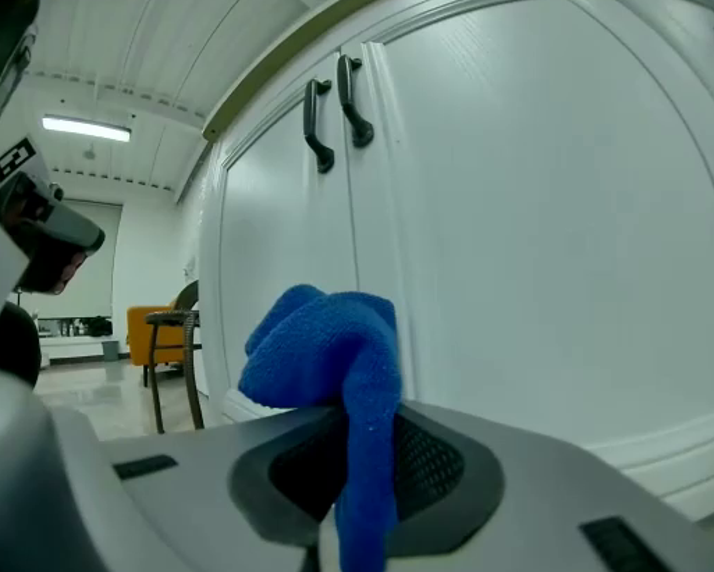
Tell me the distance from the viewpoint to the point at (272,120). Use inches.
9.1 inches
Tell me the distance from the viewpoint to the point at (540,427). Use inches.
2.8 inches
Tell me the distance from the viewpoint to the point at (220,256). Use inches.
11.0 inches
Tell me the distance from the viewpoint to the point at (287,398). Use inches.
3.4 inches
